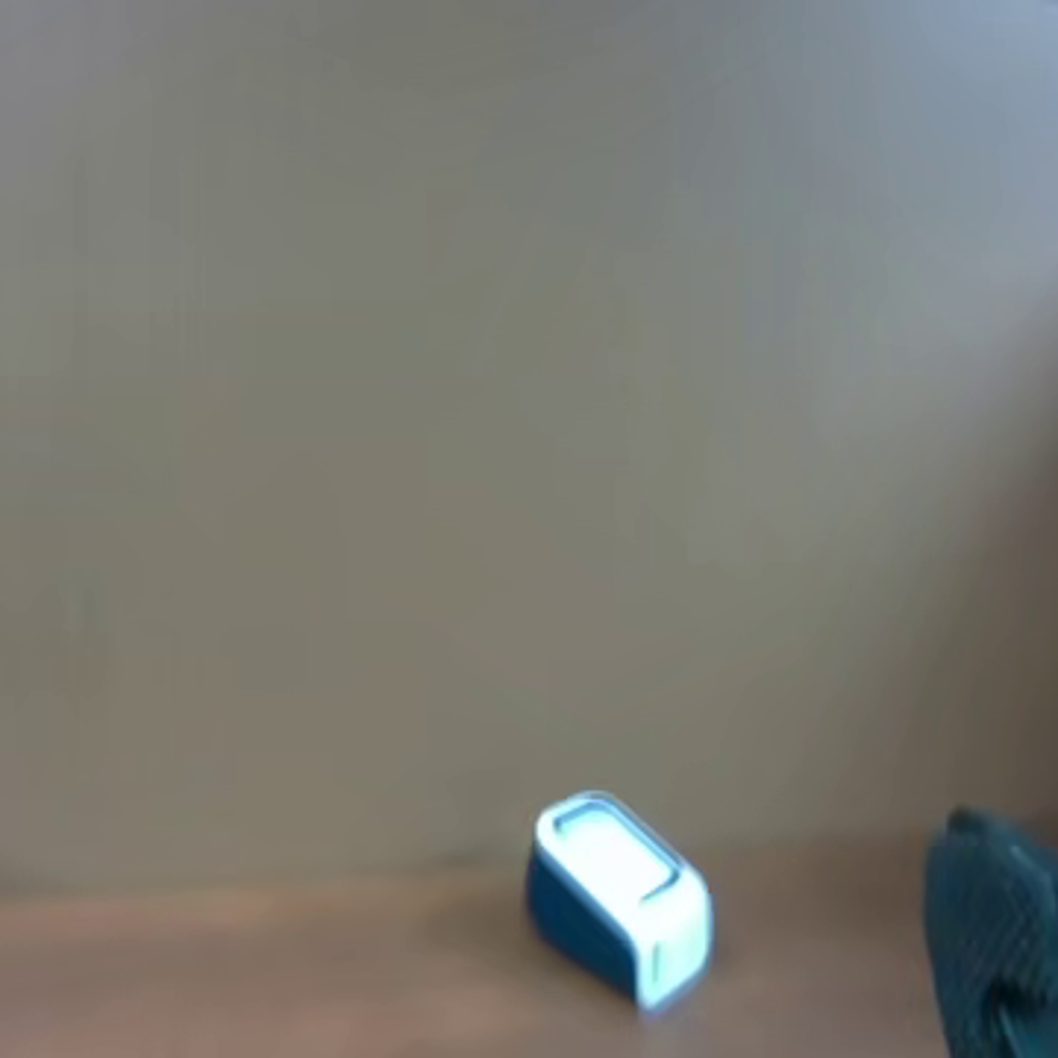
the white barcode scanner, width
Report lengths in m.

Something like 0.143 m.

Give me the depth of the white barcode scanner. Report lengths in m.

Close to 0.636 m.

